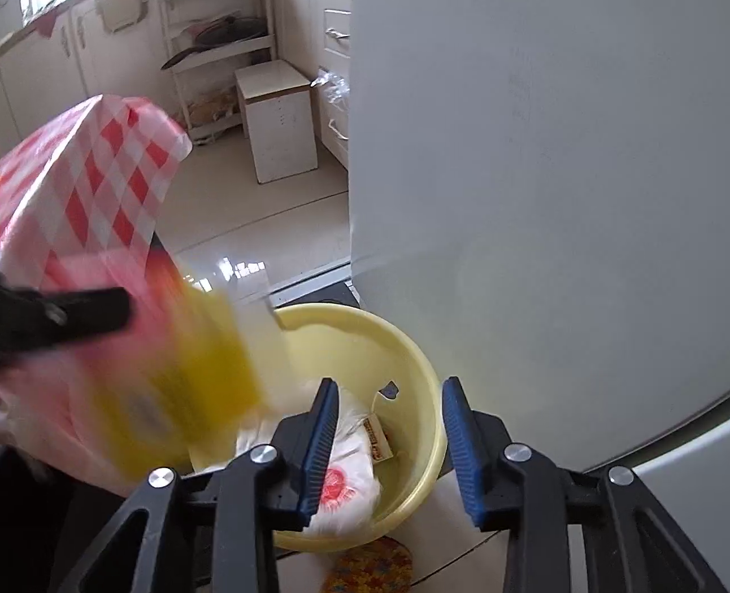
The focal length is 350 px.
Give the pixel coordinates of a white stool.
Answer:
(278, 117)

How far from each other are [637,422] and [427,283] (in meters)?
0.219

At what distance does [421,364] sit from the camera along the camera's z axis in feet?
0.940

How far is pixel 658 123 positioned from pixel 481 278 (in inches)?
6.65

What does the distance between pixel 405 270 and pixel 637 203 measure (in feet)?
0.837

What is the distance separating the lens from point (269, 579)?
42mm

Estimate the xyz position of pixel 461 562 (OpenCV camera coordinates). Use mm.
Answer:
(127, 375, 368)

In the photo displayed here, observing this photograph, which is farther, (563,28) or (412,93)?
(412,93)

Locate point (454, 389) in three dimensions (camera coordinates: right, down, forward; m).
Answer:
(0.027, 0.029, 0.102)

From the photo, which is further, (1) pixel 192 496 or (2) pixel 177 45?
(2) pixel 177 45

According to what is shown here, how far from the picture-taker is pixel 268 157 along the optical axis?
856mm

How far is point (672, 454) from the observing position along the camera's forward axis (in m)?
0.113

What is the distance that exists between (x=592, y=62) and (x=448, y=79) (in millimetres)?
103

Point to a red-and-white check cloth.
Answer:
(103,174)

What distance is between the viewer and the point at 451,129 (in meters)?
0.204

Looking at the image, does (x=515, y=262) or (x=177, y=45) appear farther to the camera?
(x=177, y=45)

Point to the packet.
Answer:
(193, 377)

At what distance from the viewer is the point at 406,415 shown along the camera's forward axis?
35.3 cm

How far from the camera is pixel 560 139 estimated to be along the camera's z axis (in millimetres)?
134

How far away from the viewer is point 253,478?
0.211 ft
